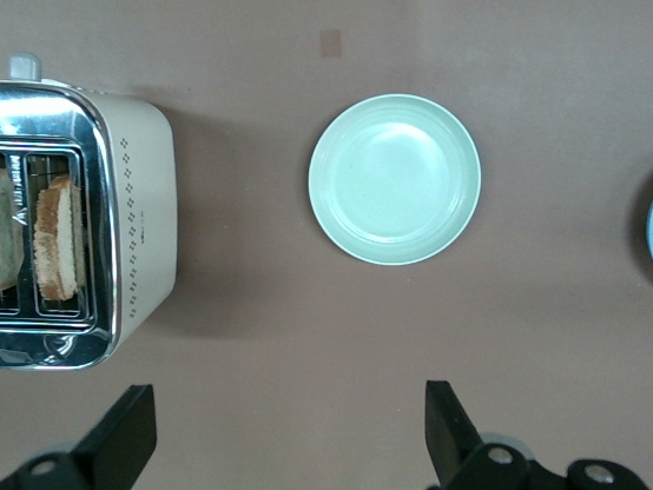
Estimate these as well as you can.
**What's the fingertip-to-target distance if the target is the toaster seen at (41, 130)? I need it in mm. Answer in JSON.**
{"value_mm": 320}

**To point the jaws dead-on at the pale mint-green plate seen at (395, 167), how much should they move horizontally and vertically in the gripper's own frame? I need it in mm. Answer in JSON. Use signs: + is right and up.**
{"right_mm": 96, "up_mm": 91}

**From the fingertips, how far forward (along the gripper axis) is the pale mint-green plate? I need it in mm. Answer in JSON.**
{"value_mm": 385}

